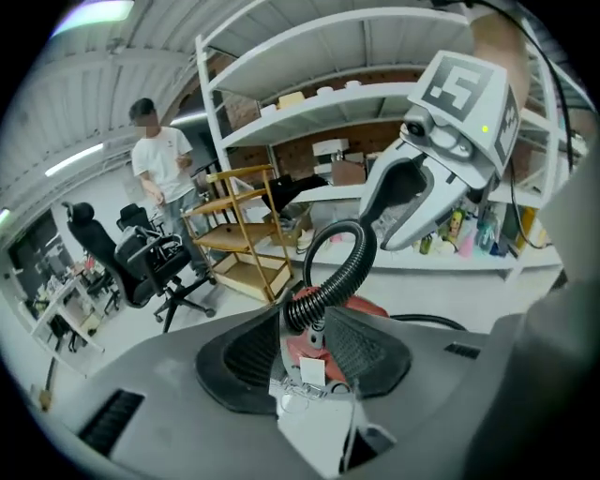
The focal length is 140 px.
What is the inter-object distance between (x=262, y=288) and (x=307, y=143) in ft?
3.939

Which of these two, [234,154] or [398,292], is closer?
[398,292]

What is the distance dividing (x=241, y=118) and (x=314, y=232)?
4.681 ft

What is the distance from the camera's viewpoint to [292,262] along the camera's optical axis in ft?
3.652

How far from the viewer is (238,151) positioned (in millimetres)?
1377

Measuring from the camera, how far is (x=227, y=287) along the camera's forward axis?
1.076m

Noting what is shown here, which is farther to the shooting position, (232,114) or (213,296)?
(232,114)

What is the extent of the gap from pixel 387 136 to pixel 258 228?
1174 mm

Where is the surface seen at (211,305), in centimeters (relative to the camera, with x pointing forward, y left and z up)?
(93.3, 71.1, -50.5)

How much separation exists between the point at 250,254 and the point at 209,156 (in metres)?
0.950

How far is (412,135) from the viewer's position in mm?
109

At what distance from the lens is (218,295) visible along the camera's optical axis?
39.64 inches

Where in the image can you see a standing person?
(165, 172)

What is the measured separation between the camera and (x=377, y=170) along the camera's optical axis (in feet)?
0.517

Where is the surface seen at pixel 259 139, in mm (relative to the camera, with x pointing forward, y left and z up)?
(837, 304, 693)

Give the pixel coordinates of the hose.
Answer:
(342, 271)

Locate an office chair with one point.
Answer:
(151,264)

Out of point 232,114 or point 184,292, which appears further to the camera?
point 232,114

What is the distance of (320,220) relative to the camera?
4.078ft

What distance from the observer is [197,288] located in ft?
3.691
